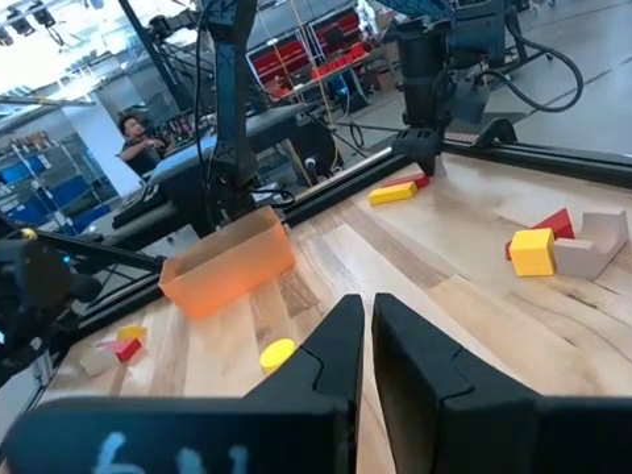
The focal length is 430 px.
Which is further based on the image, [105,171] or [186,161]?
[105,171]

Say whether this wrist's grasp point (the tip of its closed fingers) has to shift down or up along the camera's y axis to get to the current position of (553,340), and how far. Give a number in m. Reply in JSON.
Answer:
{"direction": "down", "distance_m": 0.053}

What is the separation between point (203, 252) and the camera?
2.234ft

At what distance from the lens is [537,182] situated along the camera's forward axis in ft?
1.661

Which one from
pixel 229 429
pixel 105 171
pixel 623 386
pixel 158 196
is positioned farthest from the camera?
pixel 105 171

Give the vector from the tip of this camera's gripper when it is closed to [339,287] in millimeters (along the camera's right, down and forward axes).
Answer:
(14, 40, 390)

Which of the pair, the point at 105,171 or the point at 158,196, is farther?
the point at 105,171

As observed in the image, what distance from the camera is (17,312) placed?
13.16 inches

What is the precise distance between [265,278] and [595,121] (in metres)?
3.130

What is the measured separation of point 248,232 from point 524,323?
1.505 ft

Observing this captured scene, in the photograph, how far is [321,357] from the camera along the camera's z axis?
0.070 m

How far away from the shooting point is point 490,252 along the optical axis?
423mm

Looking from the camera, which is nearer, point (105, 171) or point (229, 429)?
point (229, 429)

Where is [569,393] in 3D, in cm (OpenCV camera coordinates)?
(15.6, 9.6, 25.5)

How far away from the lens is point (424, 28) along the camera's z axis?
53.4cm

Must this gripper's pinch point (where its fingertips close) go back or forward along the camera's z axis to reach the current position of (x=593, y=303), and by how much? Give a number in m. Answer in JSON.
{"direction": "forward", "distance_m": 0.199}

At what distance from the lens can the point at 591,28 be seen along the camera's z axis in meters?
4.983

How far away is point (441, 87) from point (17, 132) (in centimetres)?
511.0

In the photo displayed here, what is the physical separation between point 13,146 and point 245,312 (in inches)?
198.18

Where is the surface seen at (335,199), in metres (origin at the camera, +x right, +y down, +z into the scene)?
(0.035, -0.068, 0.774)

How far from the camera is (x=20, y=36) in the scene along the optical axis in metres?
4.225

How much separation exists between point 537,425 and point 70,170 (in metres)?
5.422

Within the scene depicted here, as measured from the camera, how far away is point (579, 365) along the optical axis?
268mm

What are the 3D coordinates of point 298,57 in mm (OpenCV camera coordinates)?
(-199, -2052, 4886)

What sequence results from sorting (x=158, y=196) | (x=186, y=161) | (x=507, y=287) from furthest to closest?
(x=158, y=196) → (x=186, y=161) → (x=507, y=287)

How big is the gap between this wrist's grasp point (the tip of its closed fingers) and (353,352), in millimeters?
37

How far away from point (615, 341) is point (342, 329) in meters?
0.273
